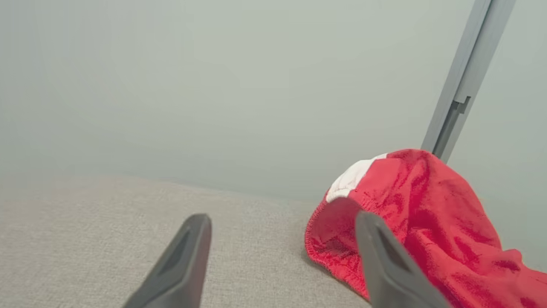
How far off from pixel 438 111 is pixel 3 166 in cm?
85.4

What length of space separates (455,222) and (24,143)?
0.747m

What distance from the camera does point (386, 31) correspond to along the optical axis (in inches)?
26.23

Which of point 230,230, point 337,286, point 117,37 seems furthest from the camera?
point 117,37

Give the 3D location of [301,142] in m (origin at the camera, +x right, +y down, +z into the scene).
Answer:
(0.055, -0.021, 0.725)

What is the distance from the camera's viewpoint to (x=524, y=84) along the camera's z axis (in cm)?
70.8

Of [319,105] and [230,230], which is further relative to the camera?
[319,105]

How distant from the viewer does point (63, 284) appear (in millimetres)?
267

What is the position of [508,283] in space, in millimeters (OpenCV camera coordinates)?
(186, 102, 269)

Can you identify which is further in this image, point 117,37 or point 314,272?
point 117,37

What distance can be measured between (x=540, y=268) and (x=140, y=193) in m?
0.474

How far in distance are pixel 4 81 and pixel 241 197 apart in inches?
20.23

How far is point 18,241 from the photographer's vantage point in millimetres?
310

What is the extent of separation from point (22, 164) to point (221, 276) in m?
0.613

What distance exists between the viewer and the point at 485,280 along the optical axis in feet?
0.864

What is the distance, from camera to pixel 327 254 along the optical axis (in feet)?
1.074

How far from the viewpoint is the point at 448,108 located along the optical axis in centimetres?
72.0

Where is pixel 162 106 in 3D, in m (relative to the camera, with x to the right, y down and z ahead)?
(-0.203, -0.085, 0.691)

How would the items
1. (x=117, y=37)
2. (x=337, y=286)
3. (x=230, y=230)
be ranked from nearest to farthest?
(x=337, y=286), (x=230, y=230), (x=117, y=37)

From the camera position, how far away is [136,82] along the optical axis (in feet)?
2.213

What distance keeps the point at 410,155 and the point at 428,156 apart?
0.017 meters

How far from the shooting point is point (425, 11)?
658mm

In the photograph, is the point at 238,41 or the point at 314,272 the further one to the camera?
the point at 238,41
